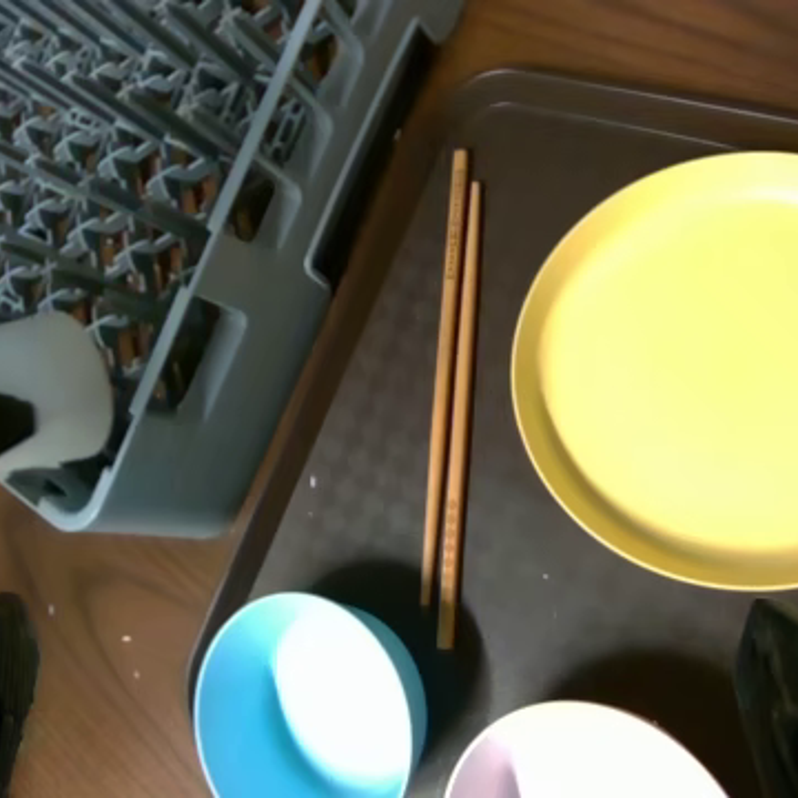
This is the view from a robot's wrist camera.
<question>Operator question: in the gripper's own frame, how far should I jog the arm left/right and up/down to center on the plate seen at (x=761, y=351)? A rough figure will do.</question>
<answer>0.17 metres right, then 0.04 metres down</answer>
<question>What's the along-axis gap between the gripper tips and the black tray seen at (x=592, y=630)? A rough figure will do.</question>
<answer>0.18 metres</answer>
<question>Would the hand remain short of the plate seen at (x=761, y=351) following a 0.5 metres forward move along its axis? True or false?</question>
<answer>false</answer>
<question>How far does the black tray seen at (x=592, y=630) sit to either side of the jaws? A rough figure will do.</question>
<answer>0.10 metres right</answer>
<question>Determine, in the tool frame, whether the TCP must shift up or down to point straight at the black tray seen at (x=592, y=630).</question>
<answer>down</answer>
